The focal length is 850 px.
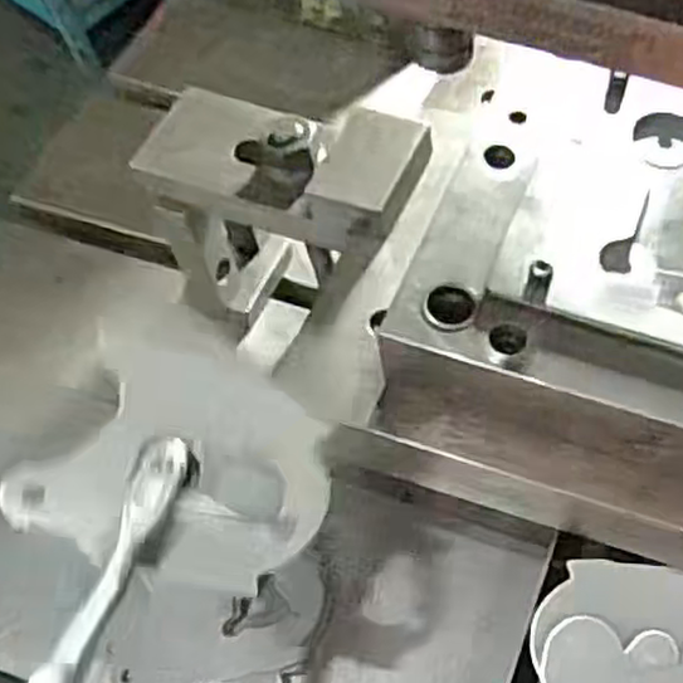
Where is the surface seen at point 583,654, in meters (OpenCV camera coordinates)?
(0.135, 0.176, 0.447)

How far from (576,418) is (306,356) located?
16.3cm

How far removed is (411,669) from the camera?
55.1 centimetres

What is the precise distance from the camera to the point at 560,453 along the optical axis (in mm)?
462

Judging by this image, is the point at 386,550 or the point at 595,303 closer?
the point at 595,303

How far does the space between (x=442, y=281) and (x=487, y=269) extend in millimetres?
25

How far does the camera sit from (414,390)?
484 millimetres

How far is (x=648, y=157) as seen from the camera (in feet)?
1.660

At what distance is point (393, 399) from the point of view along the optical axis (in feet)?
1.601

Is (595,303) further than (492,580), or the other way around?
(492,580)

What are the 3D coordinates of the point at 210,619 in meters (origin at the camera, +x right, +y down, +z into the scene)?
(-0.084, 0.183, 0.568)

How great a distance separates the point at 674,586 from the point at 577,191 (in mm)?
232

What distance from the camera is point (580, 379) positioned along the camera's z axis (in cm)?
43.5

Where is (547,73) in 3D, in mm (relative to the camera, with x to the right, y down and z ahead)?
(132, -163, 555)

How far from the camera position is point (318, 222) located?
568 millimetres

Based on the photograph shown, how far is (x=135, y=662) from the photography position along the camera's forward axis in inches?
22.18

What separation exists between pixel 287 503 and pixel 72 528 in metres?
0.096

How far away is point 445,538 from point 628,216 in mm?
248

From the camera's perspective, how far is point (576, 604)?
0.466m

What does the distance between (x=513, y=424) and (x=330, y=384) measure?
0.108m
